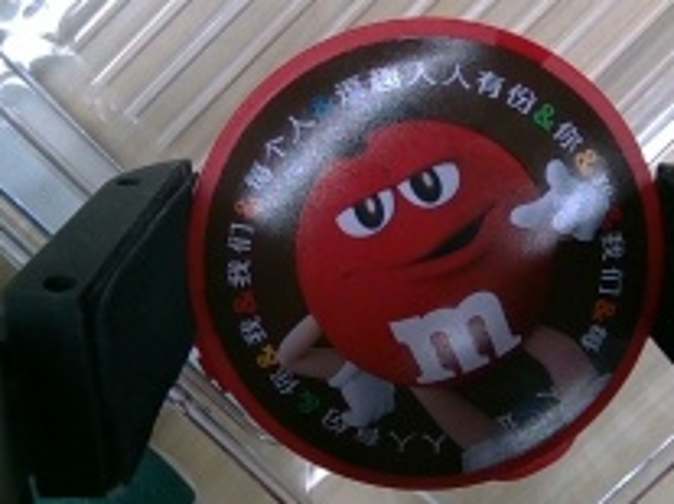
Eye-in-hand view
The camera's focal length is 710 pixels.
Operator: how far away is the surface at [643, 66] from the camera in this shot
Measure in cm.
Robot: About 16.9 centimetres from the camera.
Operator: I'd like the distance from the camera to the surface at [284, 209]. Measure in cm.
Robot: Estimated at 8.7 centimetres.
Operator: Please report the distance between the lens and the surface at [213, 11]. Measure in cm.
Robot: 16.8 centimetres, roughly.
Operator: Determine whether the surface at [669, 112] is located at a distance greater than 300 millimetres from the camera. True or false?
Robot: false
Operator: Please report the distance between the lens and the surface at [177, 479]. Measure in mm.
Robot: About 156 millimetres from the camera.
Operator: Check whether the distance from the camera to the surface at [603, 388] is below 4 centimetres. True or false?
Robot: false
